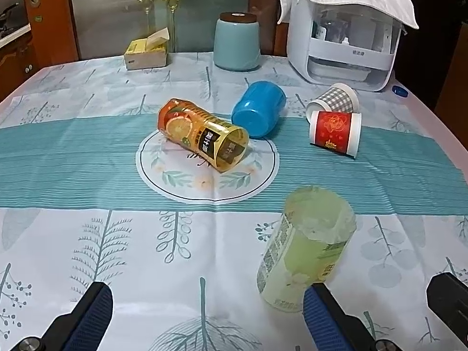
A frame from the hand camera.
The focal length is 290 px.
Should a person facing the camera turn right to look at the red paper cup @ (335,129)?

no

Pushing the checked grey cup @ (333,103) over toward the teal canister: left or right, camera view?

left

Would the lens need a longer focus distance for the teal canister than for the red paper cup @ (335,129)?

yes

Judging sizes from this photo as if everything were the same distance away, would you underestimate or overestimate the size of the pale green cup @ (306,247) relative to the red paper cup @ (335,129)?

overestimate

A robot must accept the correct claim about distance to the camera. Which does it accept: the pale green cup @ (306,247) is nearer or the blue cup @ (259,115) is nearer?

the pale green cup is nearer

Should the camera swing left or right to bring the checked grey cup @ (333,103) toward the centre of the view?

right

